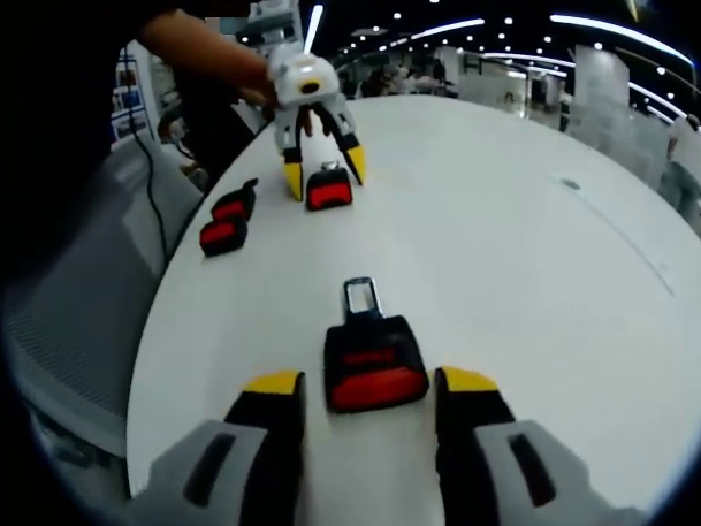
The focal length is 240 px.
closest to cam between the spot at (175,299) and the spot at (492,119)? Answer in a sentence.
Between the spot at (175,299) and the spot at (492,119), the lens is nearest to the spot at (175,299).
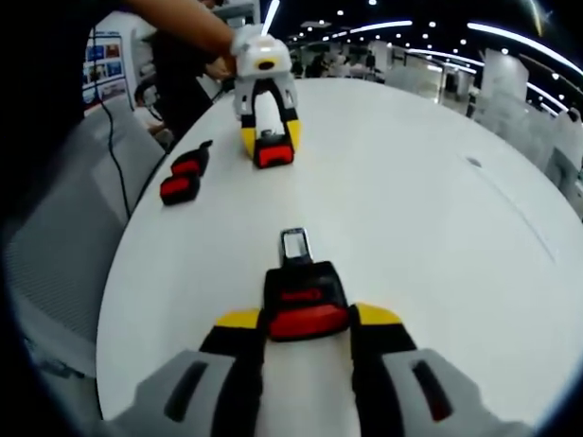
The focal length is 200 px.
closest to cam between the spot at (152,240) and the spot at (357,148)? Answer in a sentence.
Between the spot at (152,240) and the spot at (357,148), the lens is nearest to the spot at (152,240).
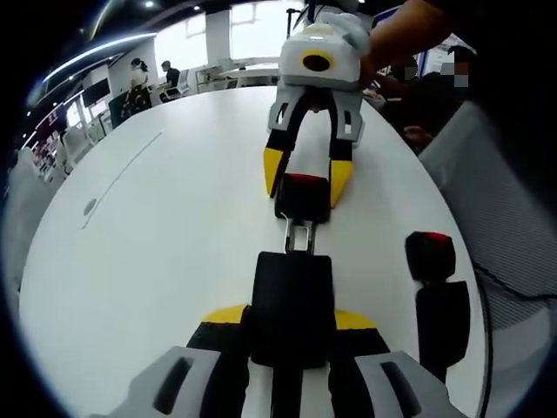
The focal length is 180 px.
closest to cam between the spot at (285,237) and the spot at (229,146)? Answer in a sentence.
Between the spot at (285,237) and the spot at (229,146), the lens is nearest to the spot at (285,237).
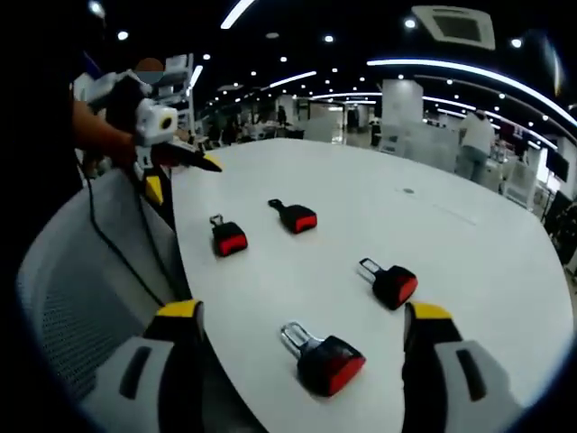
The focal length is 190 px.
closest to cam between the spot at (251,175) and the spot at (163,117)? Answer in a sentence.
Between the spot at (251,175) and the spot at (163,117), the lens is nearest to the spot at (163,117).
